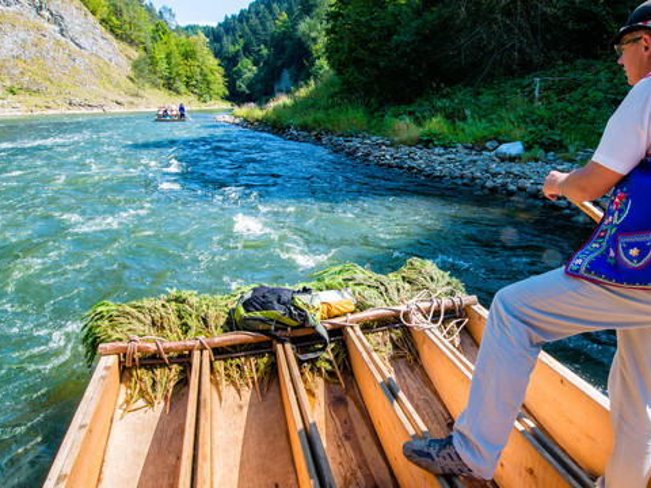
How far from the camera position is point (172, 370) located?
345cm

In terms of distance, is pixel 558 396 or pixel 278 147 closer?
pixel 558 396

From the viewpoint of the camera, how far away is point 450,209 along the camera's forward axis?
356 inches

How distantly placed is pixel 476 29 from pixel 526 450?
18.2 meters

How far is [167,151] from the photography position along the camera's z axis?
17.9 metres

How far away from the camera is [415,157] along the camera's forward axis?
522 inches

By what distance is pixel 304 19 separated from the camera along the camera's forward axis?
6608cm

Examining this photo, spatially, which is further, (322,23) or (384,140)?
(322,23)

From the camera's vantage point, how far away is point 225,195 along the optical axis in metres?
10.9

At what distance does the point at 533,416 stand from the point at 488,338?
1230mm

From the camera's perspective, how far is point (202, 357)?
3.41 metres

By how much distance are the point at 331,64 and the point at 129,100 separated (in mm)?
43374

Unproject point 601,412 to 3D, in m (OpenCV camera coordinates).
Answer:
(1.31, 0.80, 2.10)

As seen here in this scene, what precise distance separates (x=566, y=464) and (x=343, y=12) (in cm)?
2267

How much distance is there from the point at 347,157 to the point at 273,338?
1233cm

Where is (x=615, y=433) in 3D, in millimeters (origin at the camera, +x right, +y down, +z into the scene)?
(1189, 777, 1812)

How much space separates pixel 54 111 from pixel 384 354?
5004 centimetres

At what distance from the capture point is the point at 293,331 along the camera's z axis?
3.54 metres

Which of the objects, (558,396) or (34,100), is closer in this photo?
(558,396)

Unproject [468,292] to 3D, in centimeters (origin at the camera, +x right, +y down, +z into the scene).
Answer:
(179, 60, 572)

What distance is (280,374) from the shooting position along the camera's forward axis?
10.7 feet

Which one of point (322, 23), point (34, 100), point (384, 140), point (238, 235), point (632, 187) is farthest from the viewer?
point (322, 23)

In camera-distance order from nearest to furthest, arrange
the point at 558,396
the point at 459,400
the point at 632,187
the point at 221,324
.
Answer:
the point at 632,187 → the point at 558,396 → the point at 459,400 → the point at 221,324
